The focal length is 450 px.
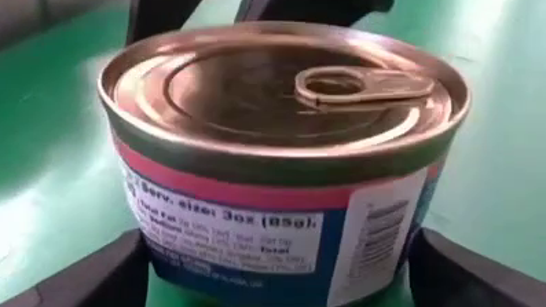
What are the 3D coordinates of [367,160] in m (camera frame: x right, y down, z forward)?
(0.016, 0.001, 0.076)

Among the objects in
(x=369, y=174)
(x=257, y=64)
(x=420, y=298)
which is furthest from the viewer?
(x=257, y=64)

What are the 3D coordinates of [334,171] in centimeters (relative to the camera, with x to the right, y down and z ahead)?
(1.0, 0.3, 7.6)

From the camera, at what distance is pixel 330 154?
7.5 centimetres

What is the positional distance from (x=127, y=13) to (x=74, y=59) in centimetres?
8.3

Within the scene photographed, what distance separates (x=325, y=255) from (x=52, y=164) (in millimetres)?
130

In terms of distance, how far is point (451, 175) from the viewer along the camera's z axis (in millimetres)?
159

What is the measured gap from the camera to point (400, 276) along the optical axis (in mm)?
122

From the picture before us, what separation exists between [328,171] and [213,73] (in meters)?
0.050

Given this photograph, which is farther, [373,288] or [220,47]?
[220,47]

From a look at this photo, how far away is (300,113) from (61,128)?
0.457 ft

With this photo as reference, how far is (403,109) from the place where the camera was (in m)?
0.097

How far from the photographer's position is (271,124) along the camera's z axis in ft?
0.300

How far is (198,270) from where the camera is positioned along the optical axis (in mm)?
93

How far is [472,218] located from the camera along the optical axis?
0.141 m

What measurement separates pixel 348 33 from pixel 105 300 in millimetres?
96

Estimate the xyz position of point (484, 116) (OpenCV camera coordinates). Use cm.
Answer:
(8.7, -1.5, 19.0)

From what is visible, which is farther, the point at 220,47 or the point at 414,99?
the point at 220,47

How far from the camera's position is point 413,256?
104 mm

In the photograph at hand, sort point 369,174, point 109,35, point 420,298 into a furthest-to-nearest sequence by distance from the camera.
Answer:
point 109,35
point 420,298
point 369,174

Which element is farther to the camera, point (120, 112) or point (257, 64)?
point (257, 64)

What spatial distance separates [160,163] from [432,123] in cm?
5.3

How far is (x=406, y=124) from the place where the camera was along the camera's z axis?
0.298 feet
